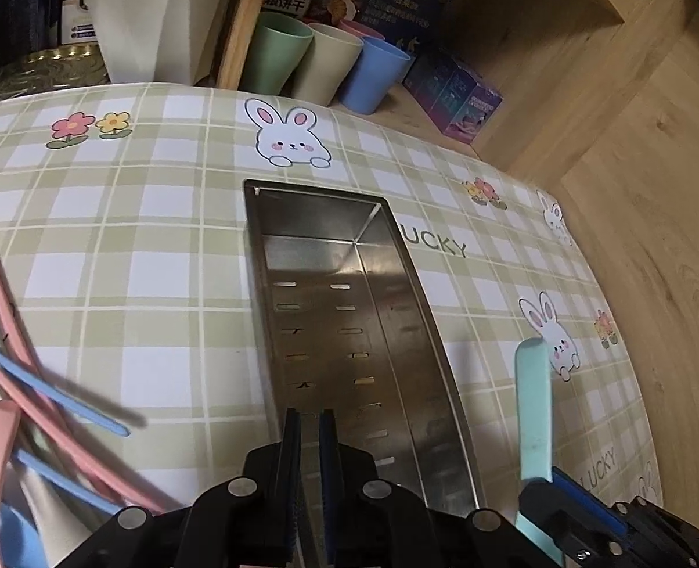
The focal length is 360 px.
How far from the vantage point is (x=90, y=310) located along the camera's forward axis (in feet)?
0.50

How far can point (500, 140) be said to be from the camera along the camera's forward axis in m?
0.51

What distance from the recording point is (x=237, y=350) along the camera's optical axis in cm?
17.7

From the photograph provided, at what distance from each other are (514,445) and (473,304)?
0.382 ft

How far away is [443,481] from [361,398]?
0.07 meters

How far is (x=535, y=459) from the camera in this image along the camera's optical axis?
0.394 ft

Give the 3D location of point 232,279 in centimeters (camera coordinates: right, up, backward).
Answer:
(-6.7, 0.3, -20.0)

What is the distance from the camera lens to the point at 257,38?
0.29 meters

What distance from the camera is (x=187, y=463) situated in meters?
0.13

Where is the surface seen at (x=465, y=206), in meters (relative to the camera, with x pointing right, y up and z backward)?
(0.128, 0.087, -0.375)

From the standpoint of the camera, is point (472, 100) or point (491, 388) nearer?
point (491, 388)

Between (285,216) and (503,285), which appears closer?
(285,216)

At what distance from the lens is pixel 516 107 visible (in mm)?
475

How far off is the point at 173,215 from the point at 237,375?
4.51 inches

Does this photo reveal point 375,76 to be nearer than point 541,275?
No

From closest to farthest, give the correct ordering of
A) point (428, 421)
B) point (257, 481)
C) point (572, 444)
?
point (257, 481) < point (428, 421) < point (572, 444)

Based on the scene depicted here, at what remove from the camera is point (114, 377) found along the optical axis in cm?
14.0

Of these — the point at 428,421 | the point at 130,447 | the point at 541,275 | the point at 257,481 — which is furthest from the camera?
the point at 541,275

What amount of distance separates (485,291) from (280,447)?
9.99 inches

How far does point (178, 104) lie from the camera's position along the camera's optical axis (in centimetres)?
26.9

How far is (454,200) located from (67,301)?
36.0 cm

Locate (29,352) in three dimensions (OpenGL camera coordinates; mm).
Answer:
(-159, -29, -123)

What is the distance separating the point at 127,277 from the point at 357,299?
0.14 metres
